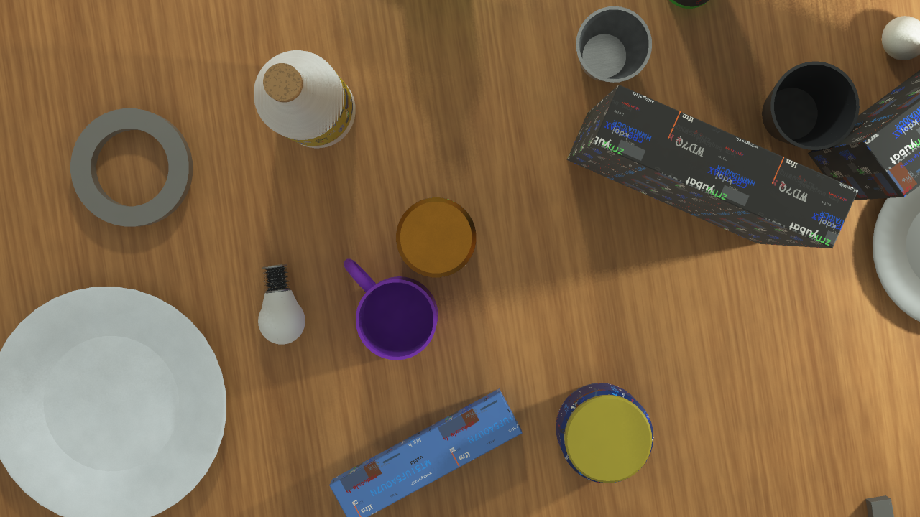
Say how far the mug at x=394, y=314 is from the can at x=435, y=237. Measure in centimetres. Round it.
Around 14 cm.

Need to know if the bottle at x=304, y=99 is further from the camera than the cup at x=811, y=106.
Nope.

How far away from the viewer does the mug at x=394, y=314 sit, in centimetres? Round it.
154 cm from the camera.

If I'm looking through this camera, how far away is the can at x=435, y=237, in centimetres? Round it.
The camera is 144 cm from the can at x=435, y=237.

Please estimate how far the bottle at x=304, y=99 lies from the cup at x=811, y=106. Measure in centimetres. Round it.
It's about 53 cm.

